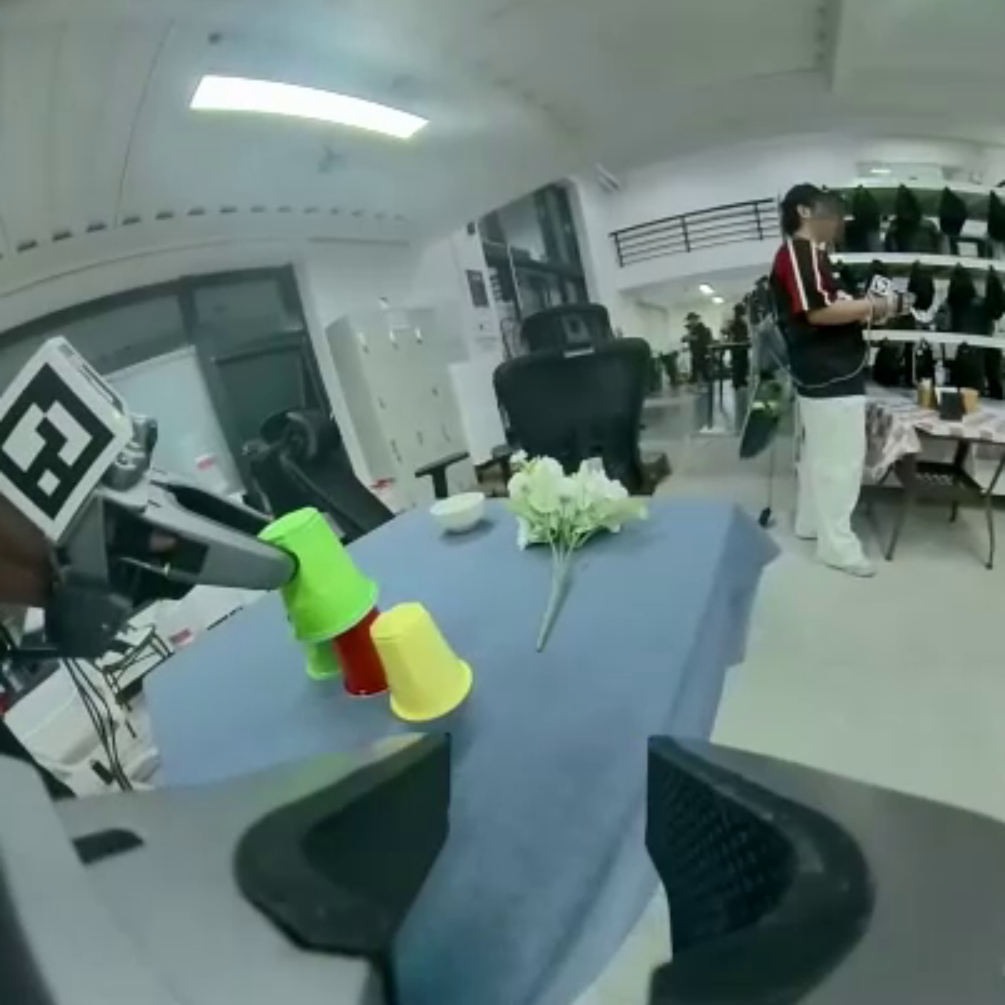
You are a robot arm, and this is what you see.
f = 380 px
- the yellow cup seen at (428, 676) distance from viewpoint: 28.2 cm
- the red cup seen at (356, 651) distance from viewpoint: 31.3 cm
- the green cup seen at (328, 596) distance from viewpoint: 23.3 cm
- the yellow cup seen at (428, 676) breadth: 5.3 cm
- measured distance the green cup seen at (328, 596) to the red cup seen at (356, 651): 10.2 cm
